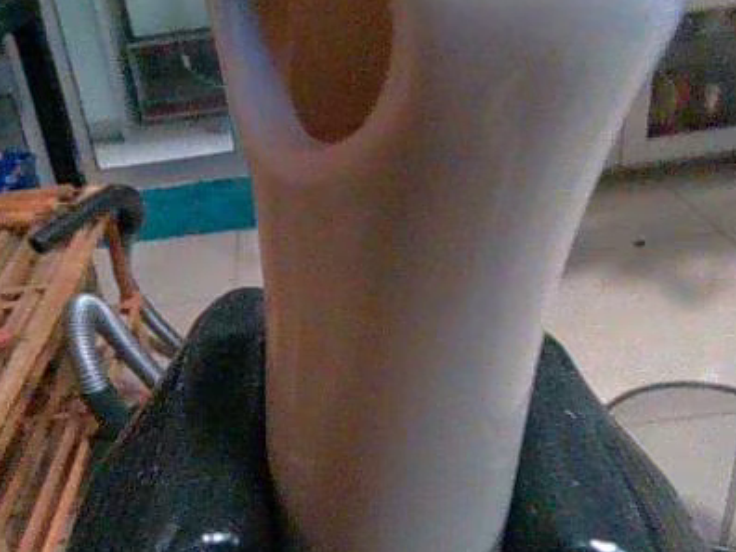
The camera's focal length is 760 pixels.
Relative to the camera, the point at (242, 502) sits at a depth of 60 mm.
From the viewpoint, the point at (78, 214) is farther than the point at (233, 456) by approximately 912 mm.
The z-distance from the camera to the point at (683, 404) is 920 mm.
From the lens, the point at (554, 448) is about 67 mm away.
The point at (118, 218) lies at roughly 1119 mm from the camera.
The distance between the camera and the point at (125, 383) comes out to 1036 mm.
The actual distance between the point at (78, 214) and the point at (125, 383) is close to 244 mm.
